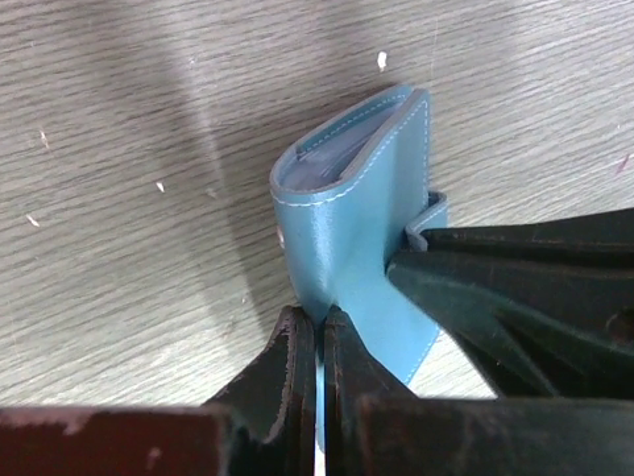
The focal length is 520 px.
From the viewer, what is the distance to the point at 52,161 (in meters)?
0.14

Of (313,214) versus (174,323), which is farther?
(174,323)

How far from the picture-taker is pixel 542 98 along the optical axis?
0.21 metres

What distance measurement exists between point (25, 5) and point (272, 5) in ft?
0.20

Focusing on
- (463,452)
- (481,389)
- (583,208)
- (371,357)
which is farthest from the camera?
(481,389)

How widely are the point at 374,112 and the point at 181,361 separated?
4.15 inches

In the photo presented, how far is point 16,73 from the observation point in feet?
0.42

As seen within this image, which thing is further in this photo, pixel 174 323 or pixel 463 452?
pixel 174 323

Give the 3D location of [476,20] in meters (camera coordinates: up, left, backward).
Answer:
(0.075, -0.055, -0.180)

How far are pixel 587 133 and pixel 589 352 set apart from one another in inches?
5.68

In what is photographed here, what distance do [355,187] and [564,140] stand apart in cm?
14.1

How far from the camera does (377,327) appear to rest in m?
0.17

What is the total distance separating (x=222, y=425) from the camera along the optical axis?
0.108ft

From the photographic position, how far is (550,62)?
202mm

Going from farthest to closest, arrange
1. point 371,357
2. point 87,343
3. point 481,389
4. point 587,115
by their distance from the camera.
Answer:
point 481,389
point 587,115
point 87,343
point 371,357

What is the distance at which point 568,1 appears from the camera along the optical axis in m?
0.20

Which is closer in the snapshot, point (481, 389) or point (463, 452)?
point (463, 452)

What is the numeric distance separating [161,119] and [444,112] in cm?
10.0

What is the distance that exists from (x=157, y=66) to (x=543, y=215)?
17.9cm

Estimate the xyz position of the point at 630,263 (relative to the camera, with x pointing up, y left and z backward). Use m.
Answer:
(-0.006, -0.070, -0.114)

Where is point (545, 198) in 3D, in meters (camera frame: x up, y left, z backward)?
(0.018, -0.103, -0.232)

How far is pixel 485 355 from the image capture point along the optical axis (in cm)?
15.0

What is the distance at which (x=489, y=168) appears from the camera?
0.686ft
